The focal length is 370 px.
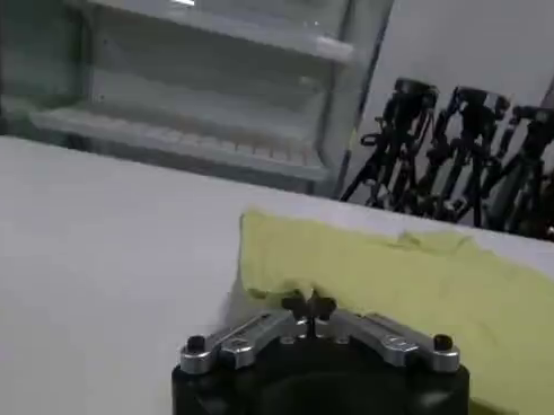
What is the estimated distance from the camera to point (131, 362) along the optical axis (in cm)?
28.0

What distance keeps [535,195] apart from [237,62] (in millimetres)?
1247

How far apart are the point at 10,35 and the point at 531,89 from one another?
204.8 cm

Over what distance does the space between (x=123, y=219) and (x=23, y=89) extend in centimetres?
86.0

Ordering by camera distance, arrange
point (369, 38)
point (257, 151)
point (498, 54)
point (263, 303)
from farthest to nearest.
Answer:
1. point (498, 54)
2. point (257, 151)
3. point (369, 38)
4. point (263, 303)

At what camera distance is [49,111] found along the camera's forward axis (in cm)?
115.9

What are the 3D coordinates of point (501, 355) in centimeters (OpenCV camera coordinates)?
(23.1, 15.3, 37.3)

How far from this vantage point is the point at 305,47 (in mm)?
1074

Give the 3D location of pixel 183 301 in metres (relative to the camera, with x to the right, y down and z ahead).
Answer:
(-0.090, 0.091, 0.359)

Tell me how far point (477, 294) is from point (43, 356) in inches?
19.35

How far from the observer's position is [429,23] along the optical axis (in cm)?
159.1

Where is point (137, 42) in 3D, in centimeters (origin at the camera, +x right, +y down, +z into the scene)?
(-51.3, -60.7, 138.0)

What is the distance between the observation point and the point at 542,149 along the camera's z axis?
1.356 meters

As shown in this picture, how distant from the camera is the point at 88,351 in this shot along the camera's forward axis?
28.2 centimetres

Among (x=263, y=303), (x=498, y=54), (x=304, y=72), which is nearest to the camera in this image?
(x=263, y=303)

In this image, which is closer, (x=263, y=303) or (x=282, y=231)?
(x=263, y=303)

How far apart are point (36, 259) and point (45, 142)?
1.076 metres

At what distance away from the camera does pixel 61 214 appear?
0.462 meters

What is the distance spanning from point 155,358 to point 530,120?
5.215ft

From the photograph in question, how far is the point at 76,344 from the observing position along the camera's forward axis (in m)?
0.285

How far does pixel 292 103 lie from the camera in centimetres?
148.8

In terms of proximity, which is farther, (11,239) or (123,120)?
(123,120)
